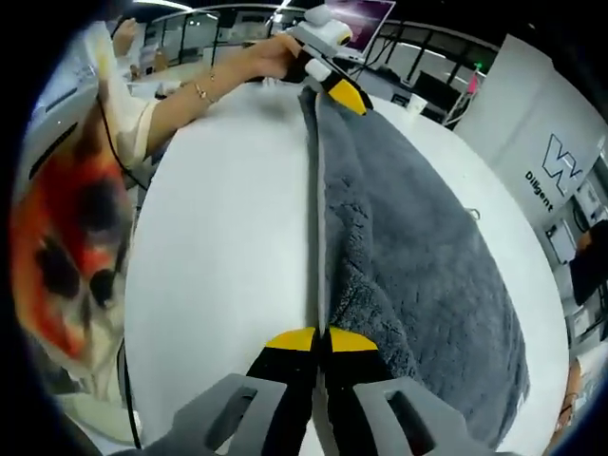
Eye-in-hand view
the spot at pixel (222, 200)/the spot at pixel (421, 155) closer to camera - The spot at pixel (222, 200)
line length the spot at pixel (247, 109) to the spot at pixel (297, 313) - 33.1cm
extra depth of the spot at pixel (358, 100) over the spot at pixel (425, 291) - 3.6cm
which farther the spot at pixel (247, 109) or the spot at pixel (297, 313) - The spot at pixel (247, 109)
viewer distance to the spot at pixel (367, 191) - 21.4cm
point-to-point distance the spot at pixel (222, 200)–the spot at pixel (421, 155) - 37.8cm
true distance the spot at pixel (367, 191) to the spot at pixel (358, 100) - 11.2cm
